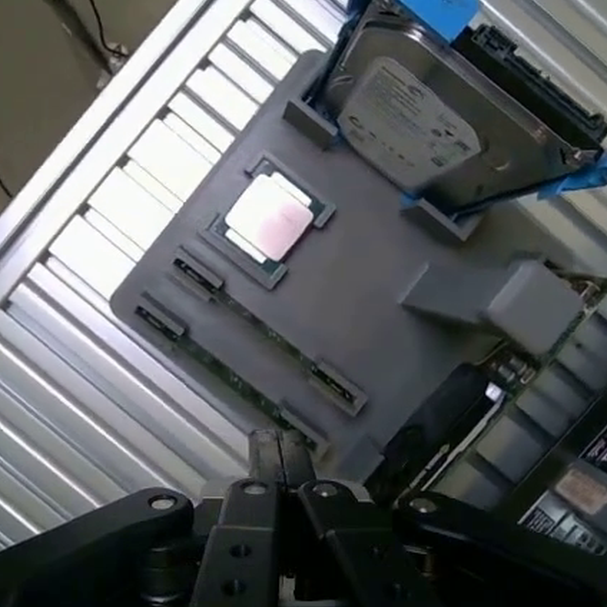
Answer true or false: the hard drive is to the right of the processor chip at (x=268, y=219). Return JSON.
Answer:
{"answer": "true"}
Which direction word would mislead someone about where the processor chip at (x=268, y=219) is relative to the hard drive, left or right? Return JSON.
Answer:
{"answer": "right"}
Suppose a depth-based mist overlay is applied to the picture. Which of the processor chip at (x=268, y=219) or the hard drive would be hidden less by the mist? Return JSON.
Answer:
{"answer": "the hard drive"}
